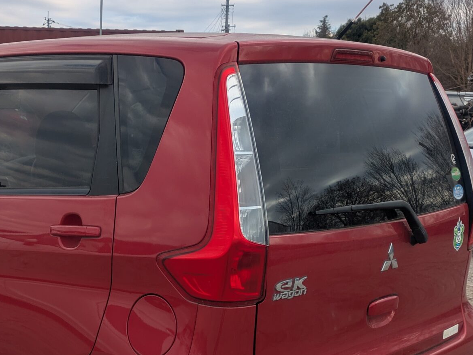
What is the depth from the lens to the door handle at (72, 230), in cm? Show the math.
Edge pixels: (49, 230), (101, 232)
True span across the line of sight ≈ 14.0 cm
Span in the image = √((101 − 49)² + (232 − 230)²) = 52 px
Focal length ≈ 750 px
Distance from the camera = focal length × true span / span in the image = 750 × 14.0 / 52 = 201.9 cm
